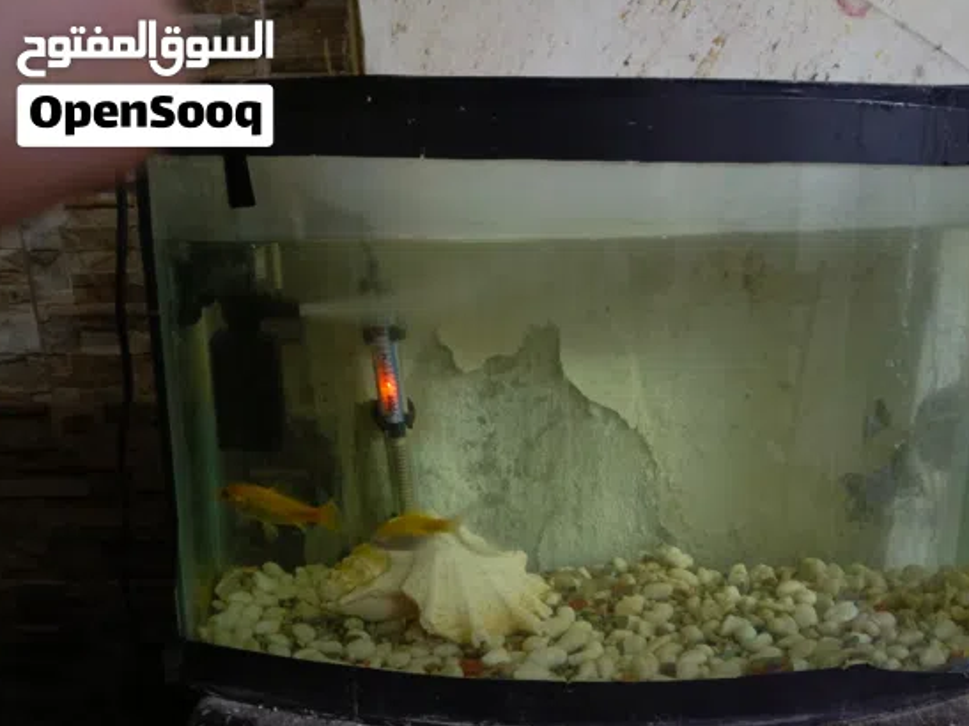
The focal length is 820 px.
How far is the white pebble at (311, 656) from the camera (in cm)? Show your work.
Edges: (294, 653), (329, 659)
Physical size ≈ 2.5 cm
Apparent size = sqrt((329 - 294)^2 + (659 - 653)^2) = 36 px
Depth = focal length * physical size / apparent size = 820 * 2.5 / 36 = 56.9 cm
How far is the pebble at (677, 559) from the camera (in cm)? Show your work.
Edges: (660, 548), (690, 567)
Physical size ≈ 3.2 cm
Apparent size = sqrt((690 - 660)^2 + (567 - 548)^2) = 36 px
Depth = focal length * physical size / apparent size = 820 * 3.2 / 36 = 72.9 cm
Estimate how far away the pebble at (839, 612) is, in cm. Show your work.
Edges: (823, 617), (858, 608)
Physical size ≈ 3.0 cm
Apparent size = sqrt((858 - 823)^2 + (617 - 608)^2) = 36 px
Depth = focal length * physical size / apparent size = 820 * 3.0 / 36 = 68.3 cm
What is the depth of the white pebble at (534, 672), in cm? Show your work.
Edges: (511, 674), (557, 675)
Physical size ≈ 3.3 cm
Apparent size = sqrt((557 - 511)^2 + (675 - 674)^2) = 46 px
Depth = focal length * physical size / apparent size = 820 * 3.3 / 46 = 58.8 cm
